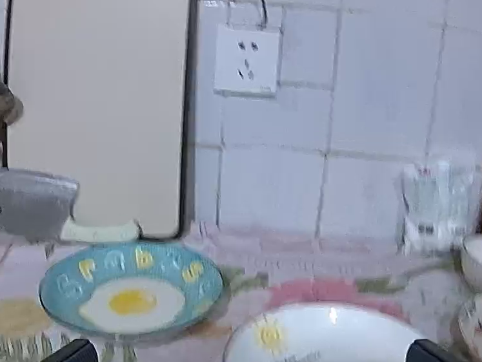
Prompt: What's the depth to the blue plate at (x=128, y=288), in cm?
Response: That's 57.3cm.

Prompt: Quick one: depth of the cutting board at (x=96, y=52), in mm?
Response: 596mm.

